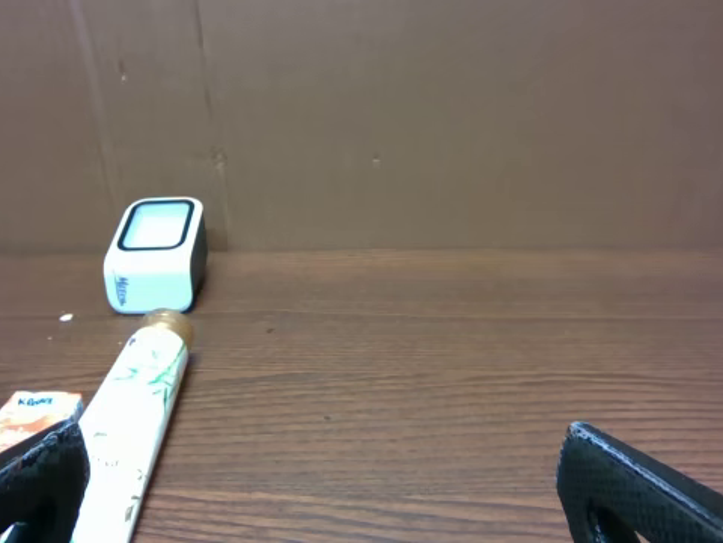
Which is further off, the surface at (368, 242) or the surface at (529, 331)? Tell me briefly. -> I think the surface at (368, 242).
